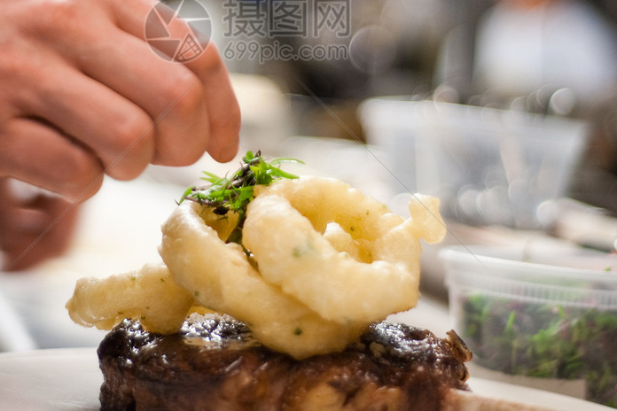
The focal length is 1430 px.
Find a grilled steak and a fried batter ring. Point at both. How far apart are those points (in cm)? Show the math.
Grilled steak: pixel (286, 391), depth ≈ 57.9 cm
Fried batter ring: pixel (331, 267), depth ≈ 57.5 cm
Offset across the image ≈ 5.4 cm
Depth offset = 57.9 - 57.5 = 0.4 cm
Straight-line distance = √(offset across the image² + depth offset²) = √(5.4² + 0.4²) = 5.4 cm
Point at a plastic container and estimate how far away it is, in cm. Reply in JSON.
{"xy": [475, 158], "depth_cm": 107.7}
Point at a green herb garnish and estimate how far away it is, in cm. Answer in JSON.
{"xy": [238, 188], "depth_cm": 62.7}
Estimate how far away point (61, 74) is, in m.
0.608
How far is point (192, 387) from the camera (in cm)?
58.0
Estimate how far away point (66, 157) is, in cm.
61.2
